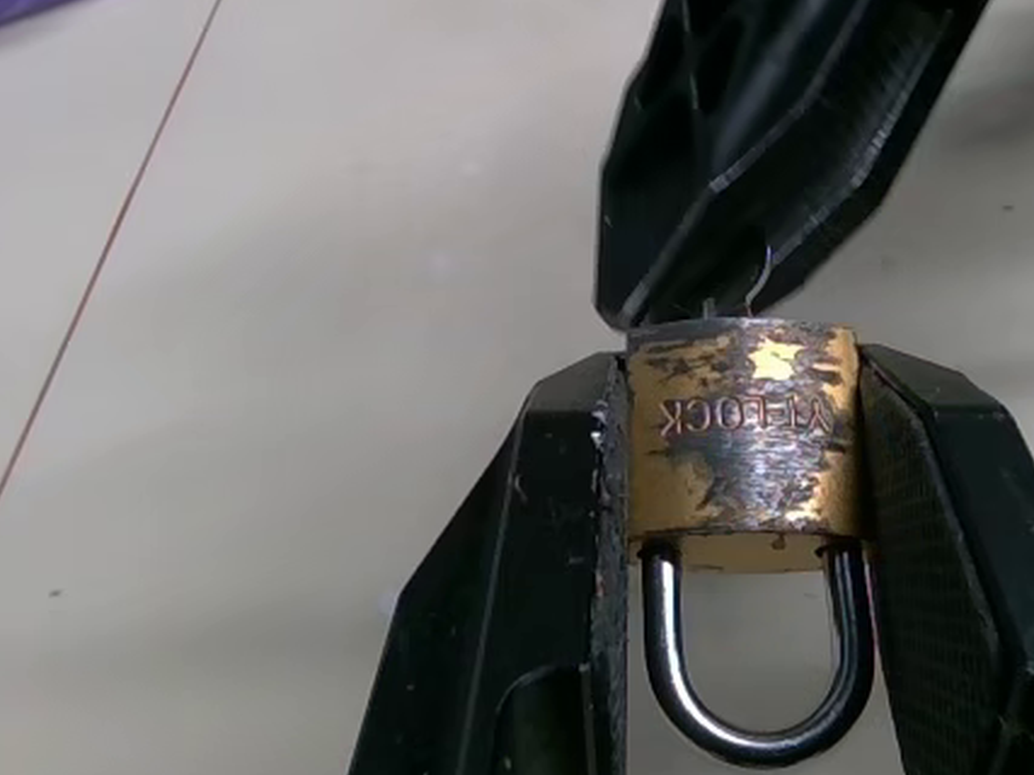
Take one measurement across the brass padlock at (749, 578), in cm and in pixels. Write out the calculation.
Real size ≈ 4.1 cm
Edge pixels: (737, 319), (759, 764)
Size in the image = √((759 - 737)² + (764 - 319)²) = 446 px
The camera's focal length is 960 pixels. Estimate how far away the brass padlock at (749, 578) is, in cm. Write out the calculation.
Depth = focal length · real size / size in the image = 960 · 4.1 / 446 = 8.8 cm
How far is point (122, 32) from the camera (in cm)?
33.5
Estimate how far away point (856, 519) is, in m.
0.09
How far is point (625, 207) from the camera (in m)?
0.10
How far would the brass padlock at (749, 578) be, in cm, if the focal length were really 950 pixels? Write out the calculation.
Depth = focal length · real size / size in the image = 950 · 4.1 / 446 = 8.7 cm
